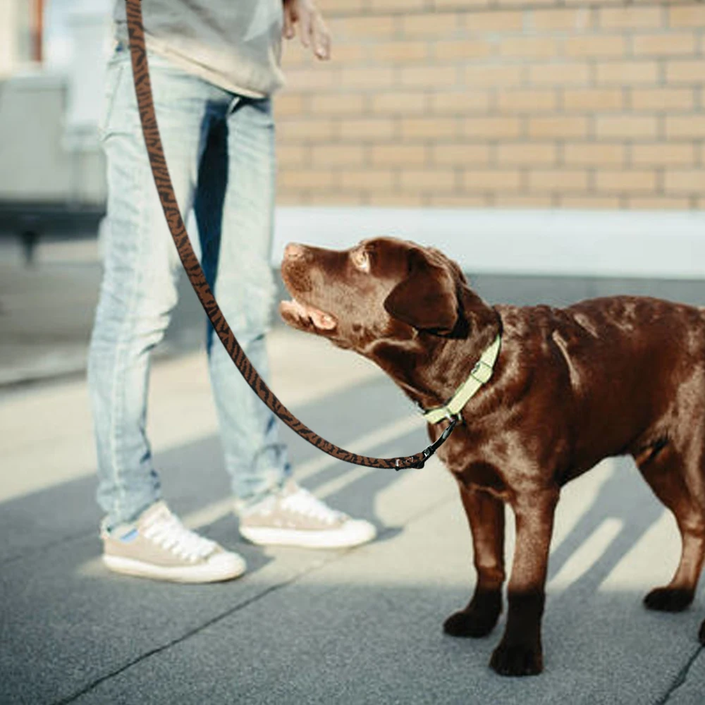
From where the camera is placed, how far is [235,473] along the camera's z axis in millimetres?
4281

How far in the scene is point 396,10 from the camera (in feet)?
27.5

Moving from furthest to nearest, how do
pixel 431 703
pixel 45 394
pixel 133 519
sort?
1. pixel 45 394
2. pixel 133 519
3. pixel 431 703

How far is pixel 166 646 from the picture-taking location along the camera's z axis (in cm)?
333

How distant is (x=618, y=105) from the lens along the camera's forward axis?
7973 millimetres

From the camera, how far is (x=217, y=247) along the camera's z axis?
423cm

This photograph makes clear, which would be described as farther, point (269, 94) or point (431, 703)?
point (269, 94)

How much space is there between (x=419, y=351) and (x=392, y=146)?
217 inches

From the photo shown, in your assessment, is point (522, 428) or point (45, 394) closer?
point (522, 428)

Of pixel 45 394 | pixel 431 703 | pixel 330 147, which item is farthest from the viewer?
pixel 330 147

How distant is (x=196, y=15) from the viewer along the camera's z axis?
3.82m

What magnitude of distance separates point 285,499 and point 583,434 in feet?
4.26

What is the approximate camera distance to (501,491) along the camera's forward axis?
126 inches

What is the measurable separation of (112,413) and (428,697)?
142cm

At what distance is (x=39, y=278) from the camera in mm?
13156

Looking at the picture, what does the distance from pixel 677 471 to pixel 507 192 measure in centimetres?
488

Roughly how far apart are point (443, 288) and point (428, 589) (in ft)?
3.80

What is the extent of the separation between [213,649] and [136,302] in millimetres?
1134

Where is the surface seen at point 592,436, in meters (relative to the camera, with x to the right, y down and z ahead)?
(0.65, 0.22, 3.36)

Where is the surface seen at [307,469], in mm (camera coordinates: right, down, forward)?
(-195, 500, 5355)

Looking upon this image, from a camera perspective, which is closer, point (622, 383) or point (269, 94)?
point (622, 383)

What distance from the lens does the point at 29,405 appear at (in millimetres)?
6703

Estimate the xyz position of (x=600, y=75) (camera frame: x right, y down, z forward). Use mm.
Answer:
(1582, -1772, 7980)
